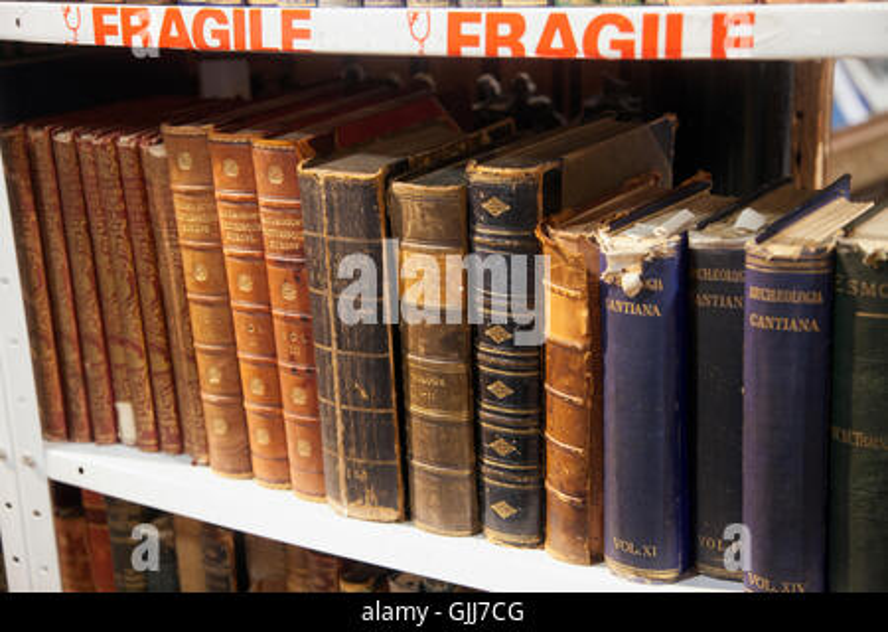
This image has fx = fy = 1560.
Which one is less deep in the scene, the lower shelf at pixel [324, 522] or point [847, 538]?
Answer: point [847, 538]
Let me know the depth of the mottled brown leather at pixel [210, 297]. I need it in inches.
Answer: 39.0
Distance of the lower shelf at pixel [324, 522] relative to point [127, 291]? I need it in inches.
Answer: 8.2
